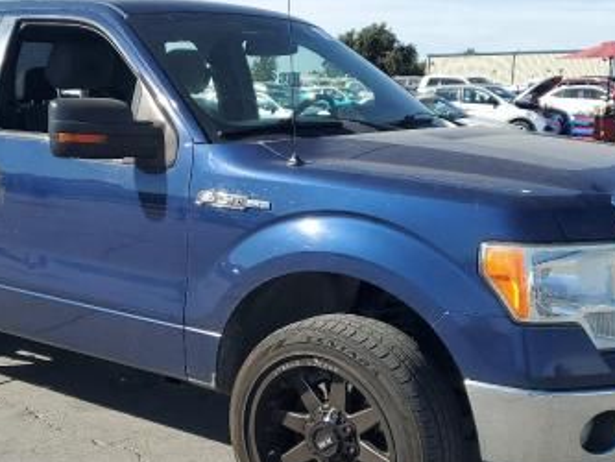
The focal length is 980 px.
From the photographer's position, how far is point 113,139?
11.8ft

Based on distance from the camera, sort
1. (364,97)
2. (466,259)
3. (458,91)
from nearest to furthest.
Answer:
1. (466,259)
2. (364,97)
3. (458,91)

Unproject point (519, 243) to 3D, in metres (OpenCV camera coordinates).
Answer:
(0.64, 0.04, 3.02)

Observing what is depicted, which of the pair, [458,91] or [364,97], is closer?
[364,97]

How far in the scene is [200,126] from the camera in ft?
12.3

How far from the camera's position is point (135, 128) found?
362 cm

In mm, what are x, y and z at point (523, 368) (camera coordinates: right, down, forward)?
(654, 419, 3024)

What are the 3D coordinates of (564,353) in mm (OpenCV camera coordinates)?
(775, 374, 3028)

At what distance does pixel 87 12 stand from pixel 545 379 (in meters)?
2.47

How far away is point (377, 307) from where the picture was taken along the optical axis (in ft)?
12.1

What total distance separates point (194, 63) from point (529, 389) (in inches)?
77.4

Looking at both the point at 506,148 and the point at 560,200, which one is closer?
the point at 560,200

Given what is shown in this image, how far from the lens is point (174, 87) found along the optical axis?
12.7 feet

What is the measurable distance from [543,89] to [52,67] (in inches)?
1131

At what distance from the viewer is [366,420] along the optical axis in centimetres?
329

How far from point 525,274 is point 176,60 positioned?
1.77 metres

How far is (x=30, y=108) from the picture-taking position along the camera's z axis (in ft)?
14.4

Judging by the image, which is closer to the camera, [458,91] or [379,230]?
[379,230]

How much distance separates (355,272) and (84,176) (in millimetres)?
1321

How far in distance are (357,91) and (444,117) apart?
1.54ft

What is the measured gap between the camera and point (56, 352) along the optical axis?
5.86 m

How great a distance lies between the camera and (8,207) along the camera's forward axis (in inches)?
166

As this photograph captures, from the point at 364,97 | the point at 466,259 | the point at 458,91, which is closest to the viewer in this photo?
the point at 466,259
